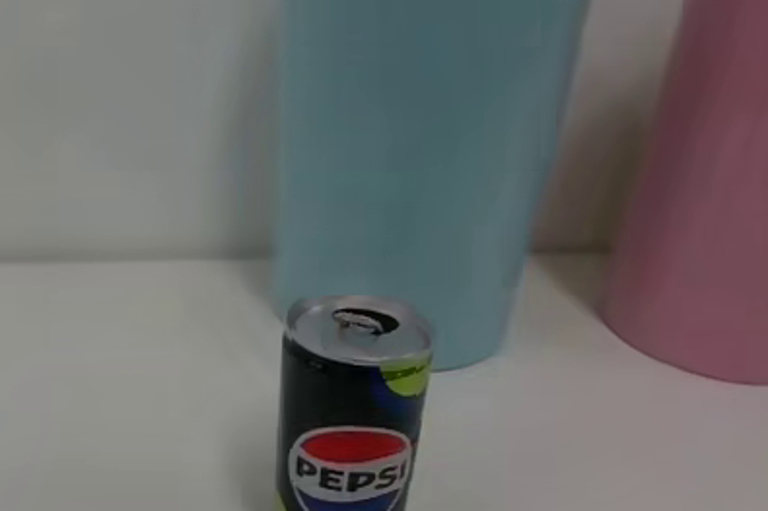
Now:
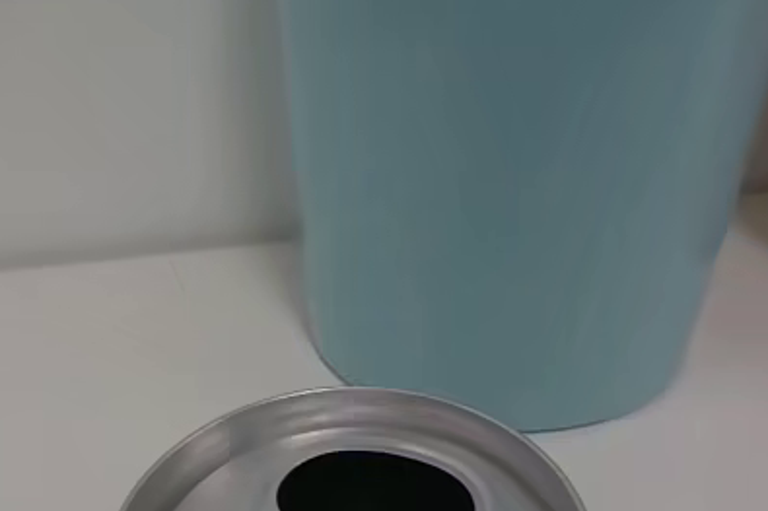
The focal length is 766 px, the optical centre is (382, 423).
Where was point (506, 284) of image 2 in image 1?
[405, 280]
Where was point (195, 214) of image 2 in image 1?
[193, 235]
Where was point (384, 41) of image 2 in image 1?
[348, 148]
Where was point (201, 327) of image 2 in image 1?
[204, 306]
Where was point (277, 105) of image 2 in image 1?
[257, 169]
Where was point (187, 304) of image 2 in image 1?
[192, 292]
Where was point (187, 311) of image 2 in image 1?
[193, 296]
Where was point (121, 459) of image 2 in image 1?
[169, 373]
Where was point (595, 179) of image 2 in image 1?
[453, 227]
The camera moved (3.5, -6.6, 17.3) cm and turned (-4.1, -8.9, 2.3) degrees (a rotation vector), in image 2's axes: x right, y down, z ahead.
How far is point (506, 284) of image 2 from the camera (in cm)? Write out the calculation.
Same point in image 1: (405, 280)
Lens distortion: small
Without the rotation = (405, 280) rotated by (4.1, 8.9, -2.3) degrees = (520, 216)
Parallax in y = 216 - 284 = -68 px
Pixels from centre = 216 - 423 = -207 px
Depth = (focal length × move down - pixels from centre × move ahead) / parallax = (766 × (-6.6) - (-207) × 17.3) / (-68) = (-5055.6 - (-3581.1)) / (-68) = -1474.5 / (-68) = 21.7 cm
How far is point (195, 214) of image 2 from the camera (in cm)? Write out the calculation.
Same point in image 1: (193, 235)
Lens distortion: small
Without the rotation = (193, 235) rotated by (4.1, 8.9, -2.3) degrees = (305, 187)
Parallax in x = 305 - 195 = 110 px
Pixels from centre = 305 - 382 = -77 px
Depth = (focal length × move right - pixels from centre × move ahead) / parallax = (766 × 3.5 - (-77) × 17.3) / 110 = (2681 - (-1332.1)) / 110 = 4013.1 / 110 = 36.5 cm
